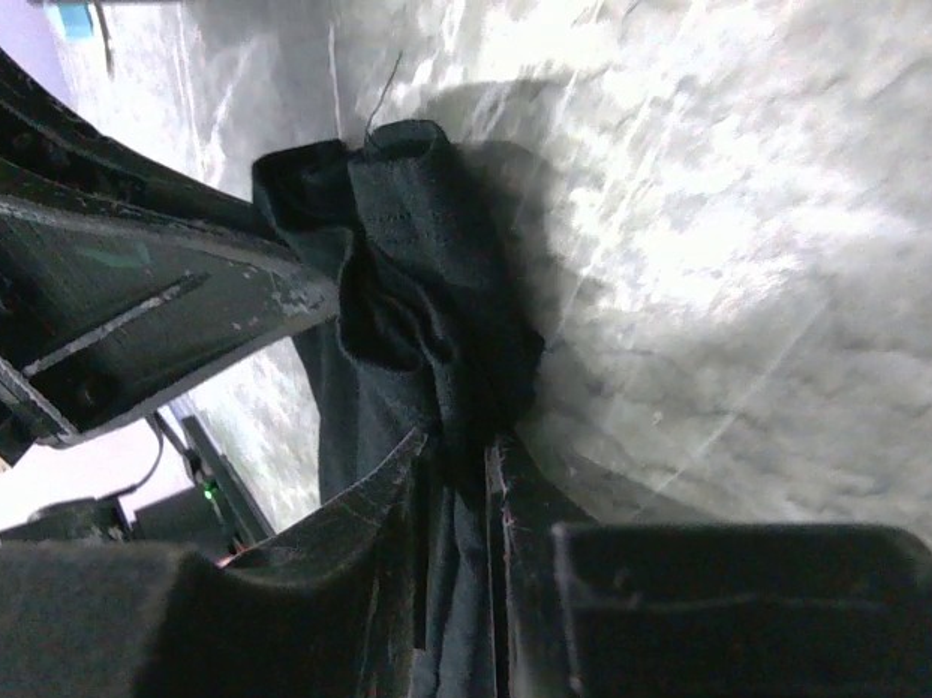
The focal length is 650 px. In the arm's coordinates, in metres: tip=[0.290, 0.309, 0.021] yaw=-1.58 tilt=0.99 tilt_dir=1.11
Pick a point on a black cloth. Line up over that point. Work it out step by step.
Black cloth: at (421, 360)
Going straight down, the gripper lands at: (498, 425)
Gap right in the picture ≈ -0.008 m
Gap up in the picture ≈ 0.019 m
Picture right, in the arm's axes = (cos(yaw), sin(yaw)) = (cos(-1.58), sin(-1.58)) = (-0.009, -1.000)
Picture up, in the arm's axes = (-sin(yaw), cos(yaw)) = (1.000, -0.009)
Move = gap right × picture right + gap up × picture up = -0.008 × (-0.009, -1.000) + 0.019 × (1.000, -0.009) = (0.019, 0.008) m
New position = tip + move = (0.290, 0.309) + (0.019, 0.008) = (0.309, 0.317) m
Distance to move = √(0.019² + 0.008²) = 0.021 m
Lined up before moving (within 0.02 m)? 0.021 ≥ 0.02, so no
